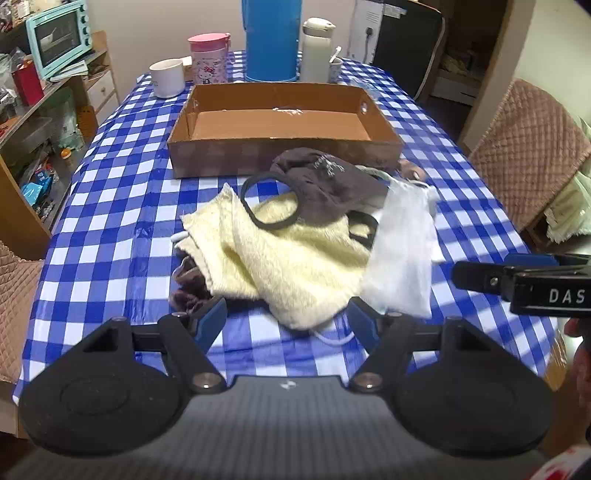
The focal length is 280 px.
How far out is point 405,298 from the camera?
248 mm

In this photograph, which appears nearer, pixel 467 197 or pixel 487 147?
pixel 467 197

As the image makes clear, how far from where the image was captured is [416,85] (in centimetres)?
99.3

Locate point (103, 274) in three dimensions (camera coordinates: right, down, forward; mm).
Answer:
(-221, 48, 275)

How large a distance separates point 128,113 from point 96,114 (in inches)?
27.55

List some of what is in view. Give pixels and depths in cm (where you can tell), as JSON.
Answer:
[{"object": "pale yellow towel", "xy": [292, 266]}, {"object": "sheer white pouch", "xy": [403, 255], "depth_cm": 25.9}, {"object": "dark brown cloth mask", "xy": [329, 185], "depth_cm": 30.3}, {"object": "open cardboard box", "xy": [246, 155], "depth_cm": 36.0}, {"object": "blue-checked table", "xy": [122, 207], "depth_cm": 34.2}]

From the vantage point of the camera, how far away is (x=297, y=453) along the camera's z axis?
38 millimetres

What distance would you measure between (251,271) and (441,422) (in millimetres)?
219

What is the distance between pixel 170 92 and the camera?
0.543 metres

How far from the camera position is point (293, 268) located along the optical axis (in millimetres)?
270

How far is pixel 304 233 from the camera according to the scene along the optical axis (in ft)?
0.926

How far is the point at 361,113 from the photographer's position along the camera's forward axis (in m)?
0.513

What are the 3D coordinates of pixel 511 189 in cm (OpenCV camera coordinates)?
(85.0, -16.8, 78.0)

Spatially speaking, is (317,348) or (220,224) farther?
(220,224)

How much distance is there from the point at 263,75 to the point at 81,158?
86.6 cm

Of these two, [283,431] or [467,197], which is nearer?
[283,431]

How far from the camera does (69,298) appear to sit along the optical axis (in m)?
0.248

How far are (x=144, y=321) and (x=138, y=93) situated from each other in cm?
63.1
